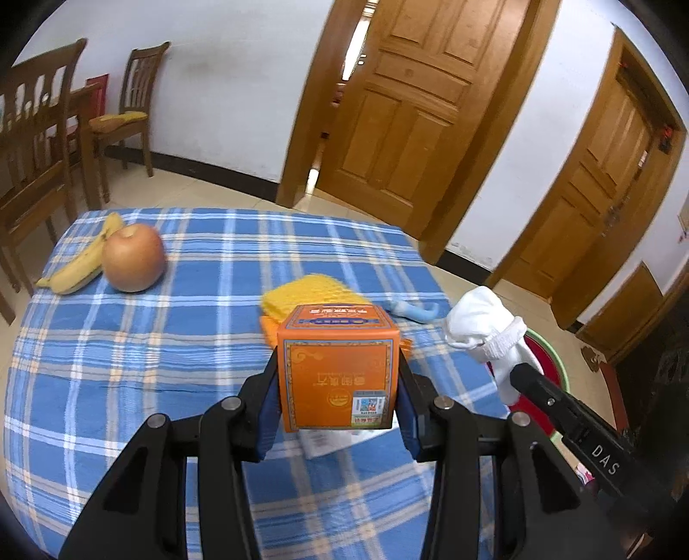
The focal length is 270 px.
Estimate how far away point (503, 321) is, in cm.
15.4
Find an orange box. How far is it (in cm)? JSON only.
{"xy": [337, 366], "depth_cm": 9.0}
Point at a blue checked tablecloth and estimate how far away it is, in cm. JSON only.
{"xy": [172, 345], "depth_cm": 19.7}
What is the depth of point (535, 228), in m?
1.16
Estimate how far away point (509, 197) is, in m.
1.12
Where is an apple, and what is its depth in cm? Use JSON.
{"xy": [134, 259], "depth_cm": 18.7}
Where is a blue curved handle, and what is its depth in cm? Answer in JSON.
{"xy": [416, 311], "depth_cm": 30.5}
